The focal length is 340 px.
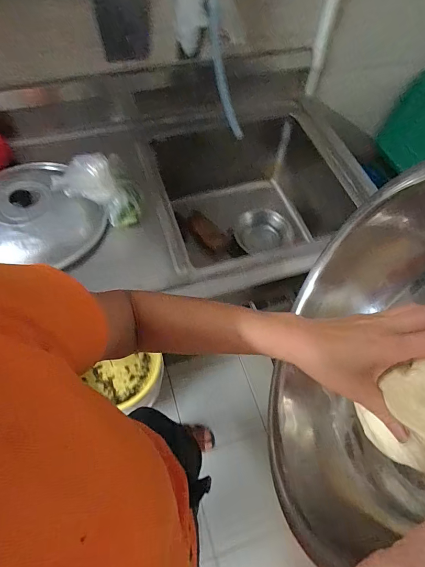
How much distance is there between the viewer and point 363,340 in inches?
11.68

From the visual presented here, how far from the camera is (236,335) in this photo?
0.348 metres

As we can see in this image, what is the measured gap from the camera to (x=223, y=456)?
49.73 inches

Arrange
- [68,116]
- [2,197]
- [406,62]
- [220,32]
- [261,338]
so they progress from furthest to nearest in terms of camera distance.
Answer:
[406,62], [68,116], [220,32], [2,197], [261,338]

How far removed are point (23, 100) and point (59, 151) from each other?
15.4 centimetres

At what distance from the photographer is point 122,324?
368 millimetres

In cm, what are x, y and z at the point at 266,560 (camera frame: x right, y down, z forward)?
(17.7, 91.3, 111.8)

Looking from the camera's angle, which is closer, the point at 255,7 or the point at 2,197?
the point at 2,197

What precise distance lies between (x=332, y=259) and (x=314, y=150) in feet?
2.980

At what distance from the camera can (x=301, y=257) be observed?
76.7 centimetres

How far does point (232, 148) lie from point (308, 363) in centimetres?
114.1

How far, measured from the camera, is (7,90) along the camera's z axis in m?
0.901

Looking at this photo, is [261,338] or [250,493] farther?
[250,493]

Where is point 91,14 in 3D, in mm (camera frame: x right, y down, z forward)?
(-296, -655, 828)

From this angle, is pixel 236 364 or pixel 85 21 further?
pixel 236 364

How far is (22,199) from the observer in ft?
2.507

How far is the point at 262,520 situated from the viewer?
3.921ft

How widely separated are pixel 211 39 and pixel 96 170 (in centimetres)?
45.5

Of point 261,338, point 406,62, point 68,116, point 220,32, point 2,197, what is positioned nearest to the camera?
point 261,338

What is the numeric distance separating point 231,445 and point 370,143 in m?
1.334

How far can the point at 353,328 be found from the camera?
0.308 meters

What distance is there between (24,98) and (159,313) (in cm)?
88.4

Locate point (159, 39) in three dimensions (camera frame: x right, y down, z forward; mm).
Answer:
(-132, -606, 844)
